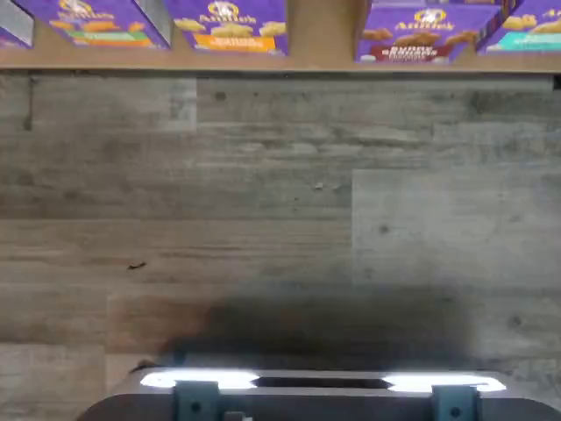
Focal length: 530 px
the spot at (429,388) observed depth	51.1 cm
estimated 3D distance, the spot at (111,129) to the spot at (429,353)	61.3 cm
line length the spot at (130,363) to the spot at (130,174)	30.0 cm
